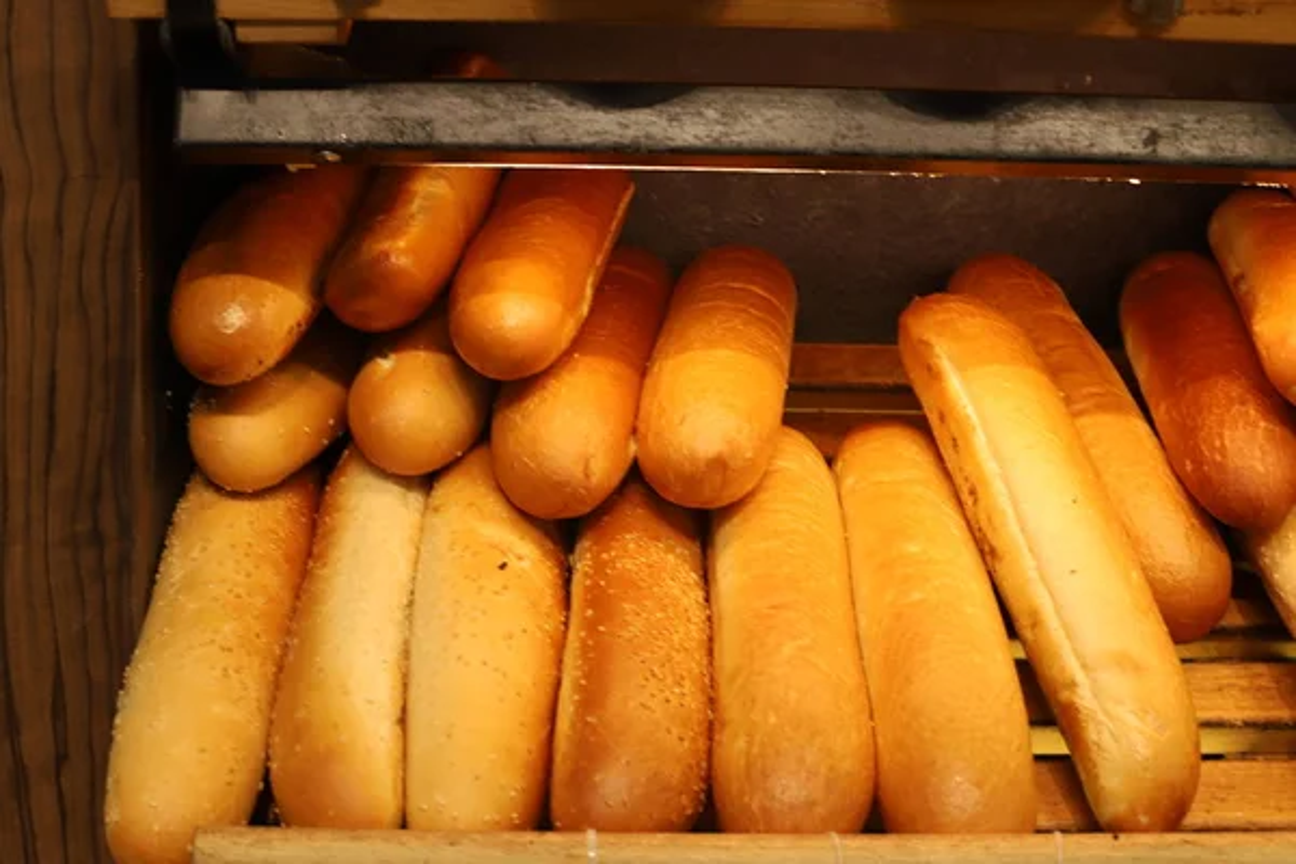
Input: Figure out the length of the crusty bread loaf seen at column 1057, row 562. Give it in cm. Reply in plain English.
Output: Taking its longest dimension, the crusty bread loaf seen at column 1057, row 562 measures about 26.0 centimetres.
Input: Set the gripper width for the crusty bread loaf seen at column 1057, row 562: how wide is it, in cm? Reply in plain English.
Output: Measured across, the crusty bread loaf seen at column 1057, row 562 comes to 6.1 centimetres.
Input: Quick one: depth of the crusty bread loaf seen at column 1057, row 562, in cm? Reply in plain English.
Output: The distance from the camera to the crusty bread loaf seen at column 1057, row 562 comes out to 95.9 centimetres.
